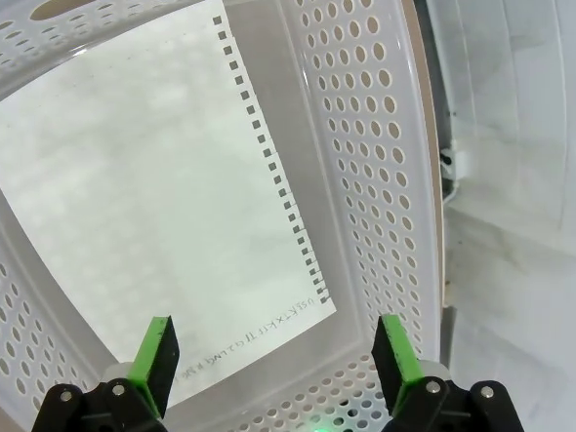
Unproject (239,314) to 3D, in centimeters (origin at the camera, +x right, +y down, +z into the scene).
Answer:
(-3.0, 6.2, 21.8)

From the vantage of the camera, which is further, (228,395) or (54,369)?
(228,395)

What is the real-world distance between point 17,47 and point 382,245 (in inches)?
8.36

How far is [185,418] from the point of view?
22.2 cm

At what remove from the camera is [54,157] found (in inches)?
5.73

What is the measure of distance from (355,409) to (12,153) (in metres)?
0.273

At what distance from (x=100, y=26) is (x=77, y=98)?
1.51 inches

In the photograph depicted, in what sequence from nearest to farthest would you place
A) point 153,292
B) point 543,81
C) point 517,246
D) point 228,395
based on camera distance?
1. point 153,292
2. point 228,395
3. point 543,81
4. point 517,246

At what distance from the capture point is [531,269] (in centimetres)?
118.6

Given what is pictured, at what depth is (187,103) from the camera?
0.555 feet

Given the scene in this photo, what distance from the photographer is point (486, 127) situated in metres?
1.139

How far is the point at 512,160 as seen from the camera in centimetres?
109.7

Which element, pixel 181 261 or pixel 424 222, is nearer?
pixel 424 222

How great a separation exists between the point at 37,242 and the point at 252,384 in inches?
6.90

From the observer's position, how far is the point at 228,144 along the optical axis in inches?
7.30

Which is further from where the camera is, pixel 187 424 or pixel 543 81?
pixel 543 81

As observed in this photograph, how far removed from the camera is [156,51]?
154 mm

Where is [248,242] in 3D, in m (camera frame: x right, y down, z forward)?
(-0.023, 0.015, 0.206)

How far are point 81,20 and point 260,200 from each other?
134 mm

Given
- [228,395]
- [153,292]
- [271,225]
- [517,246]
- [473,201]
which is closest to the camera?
[153,292]

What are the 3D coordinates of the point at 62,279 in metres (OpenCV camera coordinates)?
(-0.120, 0.033, 0.161)

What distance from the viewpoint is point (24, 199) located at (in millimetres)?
143

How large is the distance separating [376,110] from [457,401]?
13.0 cm
